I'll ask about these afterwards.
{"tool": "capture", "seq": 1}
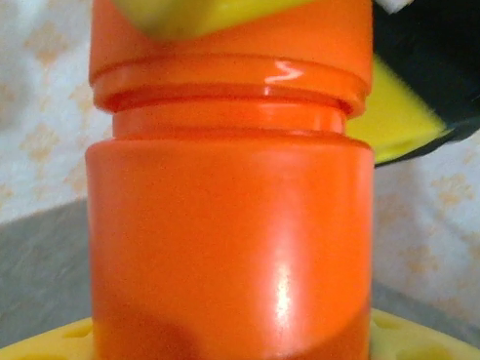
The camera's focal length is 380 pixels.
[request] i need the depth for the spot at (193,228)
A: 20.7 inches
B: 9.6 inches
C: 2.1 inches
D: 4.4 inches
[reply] C: 2.1 inches
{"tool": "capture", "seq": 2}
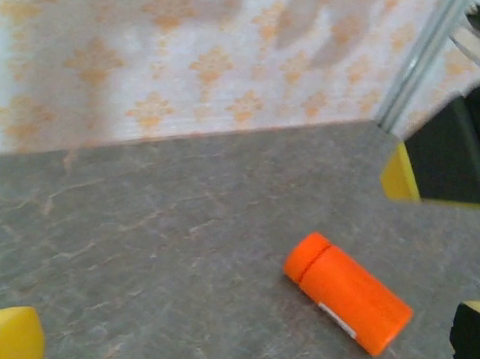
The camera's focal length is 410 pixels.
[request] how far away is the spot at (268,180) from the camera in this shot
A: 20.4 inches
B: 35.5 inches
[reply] A: 20.4 inches
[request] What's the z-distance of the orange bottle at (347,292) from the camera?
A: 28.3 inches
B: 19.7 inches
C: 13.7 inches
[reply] C: 13.7 inches
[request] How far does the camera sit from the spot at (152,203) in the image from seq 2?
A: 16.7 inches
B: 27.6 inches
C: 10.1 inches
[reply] A: 16.7 inches
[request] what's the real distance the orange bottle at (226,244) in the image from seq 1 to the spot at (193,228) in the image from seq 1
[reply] 0.2 inches.
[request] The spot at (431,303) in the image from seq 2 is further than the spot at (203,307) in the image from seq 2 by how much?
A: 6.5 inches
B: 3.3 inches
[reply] B: 3.3 inches
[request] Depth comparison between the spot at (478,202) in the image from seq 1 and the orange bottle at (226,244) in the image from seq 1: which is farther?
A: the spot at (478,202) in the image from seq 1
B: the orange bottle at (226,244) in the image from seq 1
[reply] A: the spot at (478,202) in the image from seq 1
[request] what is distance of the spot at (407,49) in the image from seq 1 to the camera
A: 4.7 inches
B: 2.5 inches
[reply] A: 4.7 inches
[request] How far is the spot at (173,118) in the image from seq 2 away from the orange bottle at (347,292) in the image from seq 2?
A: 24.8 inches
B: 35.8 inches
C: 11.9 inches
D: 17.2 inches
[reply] C: 11.9 inches
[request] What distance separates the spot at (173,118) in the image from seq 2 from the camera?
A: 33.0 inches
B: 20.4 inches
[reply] B: 20.4 inches
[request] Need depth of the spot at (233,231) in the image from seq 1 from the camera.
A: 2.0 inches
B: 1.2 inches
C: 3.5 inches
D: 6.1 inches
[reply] A: 2.0 inches
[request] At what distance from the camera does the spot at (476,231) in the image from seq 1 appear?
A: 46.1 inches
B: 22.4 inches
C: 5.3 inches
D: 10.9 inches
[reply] B: 22.4 inches
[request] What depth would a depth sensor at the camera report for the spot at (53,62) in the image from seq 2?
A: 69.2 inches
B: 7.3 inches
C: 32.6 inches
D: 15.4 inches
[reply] D: 15.4 inches
